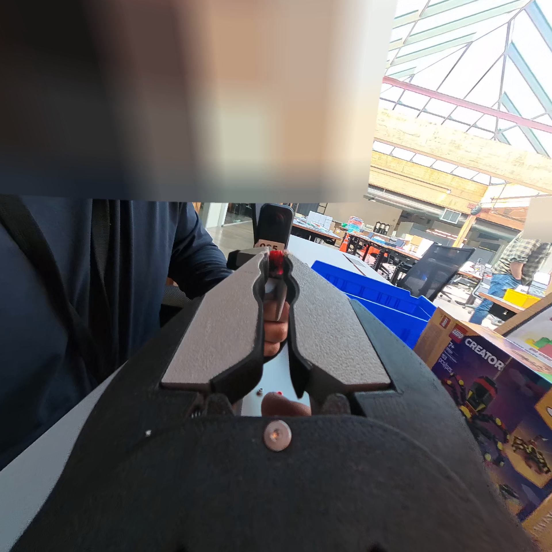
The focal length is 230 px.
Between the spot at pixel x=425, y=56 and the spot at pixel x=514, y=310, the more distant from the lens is the spot at pixel x=425, y=56.
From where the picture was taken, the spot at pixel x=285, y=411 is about 0.187 meters away.
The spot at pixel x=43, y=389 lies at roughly 0.177 meters from the camera.
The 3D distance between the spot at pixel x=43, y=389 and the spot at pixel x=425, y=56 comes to 6.969 meters.
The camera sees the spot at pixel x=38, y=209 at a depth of 0.177 meters.
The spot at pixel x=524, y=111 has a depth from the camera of 4.661 meters.
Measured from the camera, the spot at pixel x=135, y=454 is 0.047 meters away.
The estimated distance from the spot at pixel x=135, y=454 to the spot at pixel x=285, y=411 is 0.162 meters.
